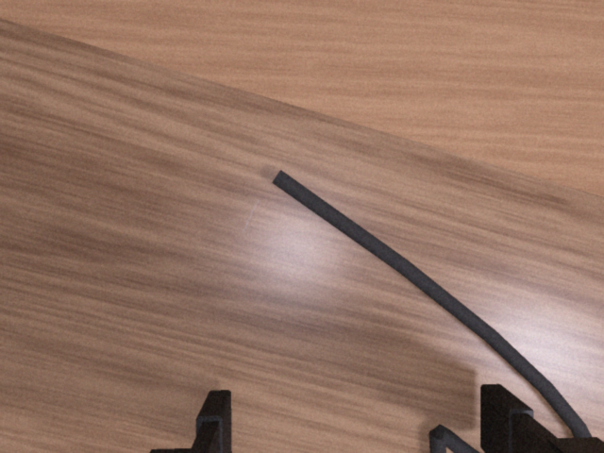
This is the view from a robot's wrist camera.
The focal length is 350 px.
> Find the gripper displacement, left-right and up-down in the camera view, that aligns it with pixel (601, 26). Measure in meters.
0.103 meters right and 0.160 meters up.
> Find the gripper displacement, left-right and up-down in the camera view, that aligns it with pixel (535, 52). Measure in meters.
0.075 meters right and 0.149 meters up.
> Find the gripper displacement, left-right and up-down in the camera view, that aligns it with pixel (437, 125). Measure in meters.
0.034 meters right and 0.118 meters up.
